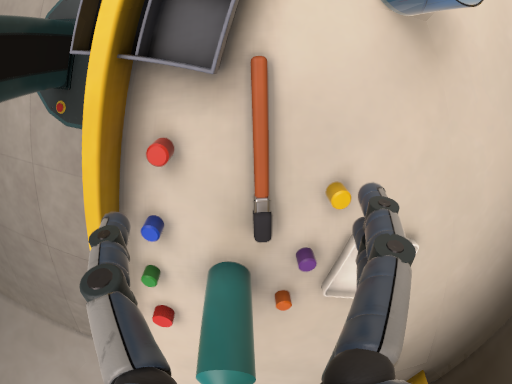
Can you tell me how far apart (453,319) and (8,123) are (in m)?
2.048

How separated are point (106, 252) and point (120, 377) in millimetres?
52

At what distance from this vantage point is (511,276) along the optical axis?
1.374 ft

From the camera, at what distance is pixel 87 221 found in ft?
0.682

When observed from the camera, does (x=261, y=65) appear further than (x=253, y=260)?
No

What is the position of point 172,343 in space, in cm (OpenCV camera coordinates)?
(-15.7, 28.4, 39.7)

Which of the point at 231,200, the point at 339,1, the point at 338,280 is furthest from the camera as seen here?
the point at 338,280

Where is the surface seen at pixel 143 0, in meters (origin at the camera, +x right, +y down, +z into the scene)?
(-0.094, -0.160, 0.153)

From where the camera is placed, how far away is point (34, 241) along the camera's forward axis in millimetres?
1237

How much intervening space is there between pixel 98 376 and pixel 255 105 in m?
2.532

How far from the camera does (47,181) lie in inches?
41.24

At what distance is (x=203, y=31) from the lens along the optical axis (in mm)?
174

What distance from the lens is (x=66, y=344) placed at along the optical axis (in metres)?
1.587

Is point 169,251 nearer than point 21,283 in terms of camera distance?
Yes

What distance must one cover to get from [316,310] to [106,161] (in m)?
0.351

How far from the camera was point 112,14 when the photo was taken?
129 millimetres

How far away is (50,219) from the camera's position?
116.0 centimetres

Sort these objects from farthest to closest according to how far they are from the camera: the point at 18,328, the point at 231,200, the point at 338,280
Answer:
the point at 18,328 → the point at 338,280 → the point at 231,200

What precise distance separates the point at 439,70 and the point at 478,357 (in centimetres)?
143.2

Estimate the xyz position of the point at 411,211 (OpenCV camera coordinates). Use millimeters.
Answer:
(198, 25, 278)

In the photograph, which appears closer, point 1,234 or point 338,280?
point 338,280

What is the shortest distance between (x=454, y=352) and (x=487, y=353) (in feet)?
1.266

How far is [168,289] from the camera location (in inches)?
12.61
